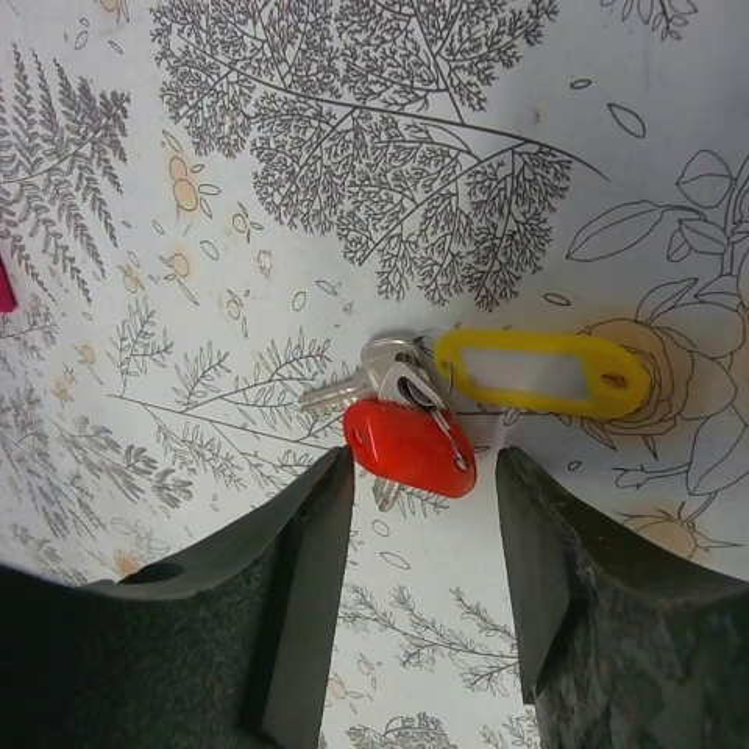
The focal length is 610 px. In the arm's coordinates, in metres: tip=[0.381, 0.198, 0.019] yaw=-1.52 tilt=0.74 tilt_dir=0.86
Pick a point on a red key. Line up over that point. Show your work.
Red key: at (398, 443)
Spot straight below the gripper: (427, 457)
Error right in the picture ≈ -0.008 m
Error up in the picture ≈ 0.001 m
Picture right, in the arm's axes = (cos(yaw), sin(yaw)) = (cos(-1.52), sin(-1.52)) = (0.051, -0.999)
Picture up, in the arm's axes = (-sin(yaw), cos(yaw)) = (0.999, 0.051)
Move = error right · picture right + error up · picture up = -0.008 · (0.051, -0.999) + 0.001 · (0.999, 0.051) = (0.001, 0.008) m
Target = tip + move = (0.381, 0.198) + (0.001, 0.008) = (0.382, 0.206) m
Distance to move = √(0.001² + 0.008²) = 0.008 m
Lined up before moving (within 0.02 m)? 0.008 < 0.02, so yes
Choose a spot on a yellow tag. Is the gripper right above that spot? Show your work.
Yellow tag: at (582, 375)
Spot straight below the gripper: (427, 457)
Error right in the picture ≈ 0.033 m
Error up in the picture ≈ 0.025 m
Picture right, in the arm's axes = (cos(yaw), sin(yaw)) = (cos(-1.52), sin(-1.52)) = (0.051, -0.999)
Picture up, in the arm's axes = (-sin(yaw), cos(yaw)) = (0.999, 0.051)
Move = error right · picture right + error up · picture up = 0.033 · (0.051, -0.999) + 0.025 · (0.999, 0.051) = (0.027, -0.032) m
Target = tip + move = (0.381, 0.198) + (0.027, -0.032) = (0.408, 0.166) m
Distance to move = √(0.027² + (-0.032)²) = 0.042 m
Lined up (within 0.02 m)? 0.042 ≥ 0.02, so no
